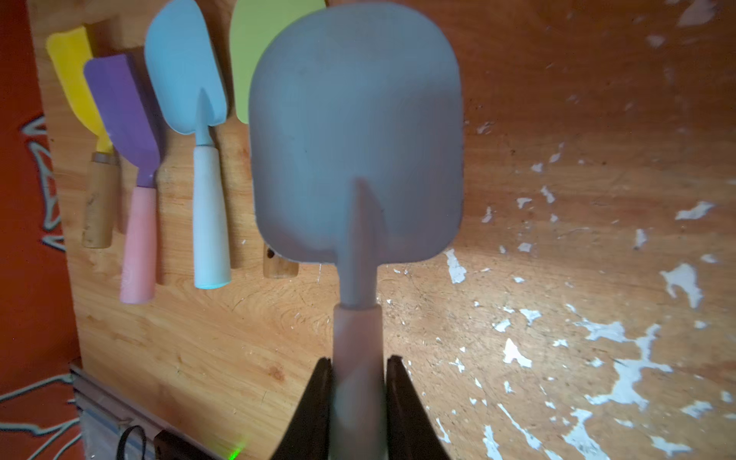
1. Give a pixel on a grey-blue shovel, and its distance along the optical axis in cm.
x=357, y=132, 9 centimeters
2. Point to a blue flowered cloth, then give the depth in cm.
not in this picture
